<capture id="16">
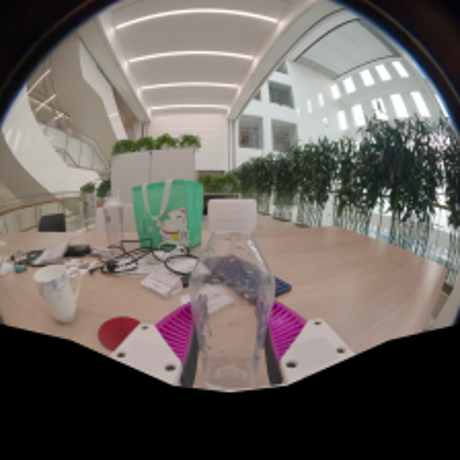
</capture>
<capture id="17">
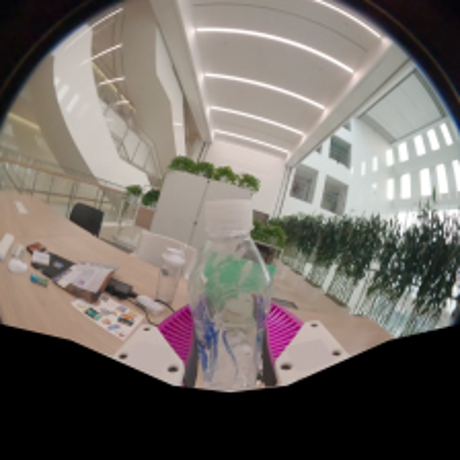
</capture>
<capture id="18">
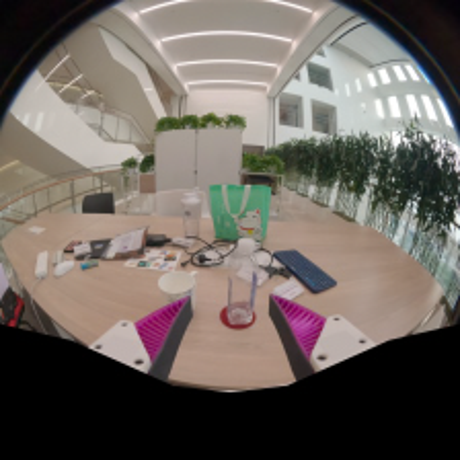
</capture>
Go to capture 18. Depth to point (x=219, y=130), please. 2.77 m
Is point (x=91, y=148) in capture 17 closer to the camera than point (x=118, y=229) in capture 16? no
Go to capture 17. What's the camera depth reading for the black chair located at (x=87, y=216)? 1.31 m
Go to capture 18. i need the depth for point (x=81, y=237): 0.78 m
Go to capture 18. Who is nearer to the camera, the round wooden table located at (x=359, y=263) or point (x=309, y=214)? the round wooden table located at (x=359, y=263)
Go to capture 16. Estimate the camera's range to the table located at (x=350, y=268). 0.48 m
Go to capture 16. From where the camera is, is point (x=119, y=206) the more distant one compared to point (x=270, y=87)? no
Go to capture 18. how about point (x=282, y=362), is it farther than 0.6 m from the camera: no
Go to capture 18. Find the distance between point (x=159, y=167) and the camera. 2.94 m
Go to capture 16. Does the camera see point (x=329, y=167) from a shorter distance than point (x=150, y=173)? yes
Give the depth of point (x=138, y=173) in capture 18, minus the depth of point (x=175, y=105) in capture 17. -1.75 m
